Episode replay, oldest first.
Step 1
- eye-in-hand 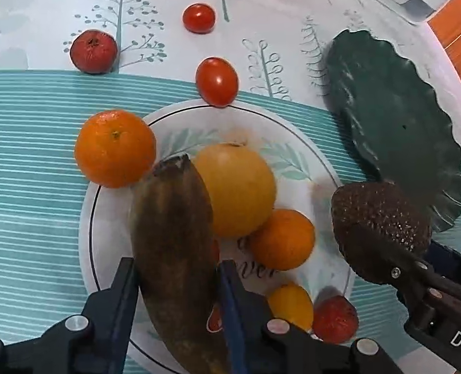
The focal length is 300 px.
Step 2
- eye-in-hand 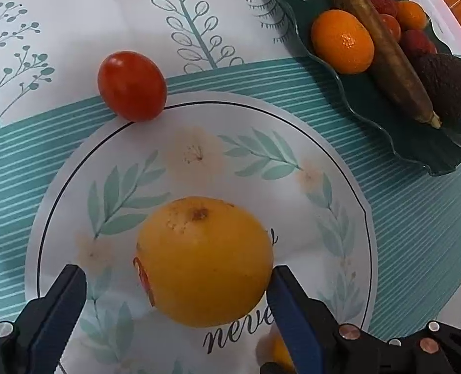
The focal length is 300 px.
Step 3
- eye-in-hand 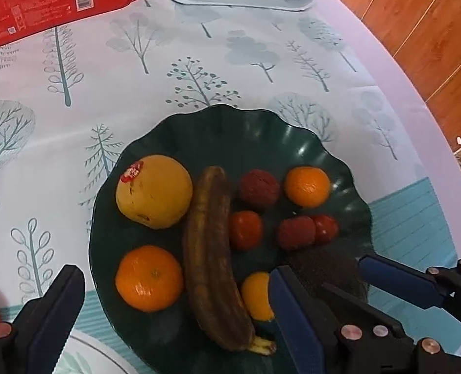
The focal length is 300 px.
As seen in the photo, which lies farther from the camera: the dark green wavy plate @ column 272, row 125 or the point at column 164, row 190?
The dark green wavy plate @ column 272, row 125

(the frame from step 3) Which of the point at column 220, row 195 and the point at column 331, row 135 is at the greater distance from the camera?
The point at column 331, row 135

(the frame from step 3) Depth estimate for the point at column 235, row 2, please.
38.5 cm

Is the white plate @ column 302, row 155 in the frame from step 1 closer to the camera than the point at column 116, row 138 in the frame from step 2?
No

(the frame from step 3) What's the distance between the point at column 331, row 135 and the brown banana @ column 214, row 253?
20.5 cm

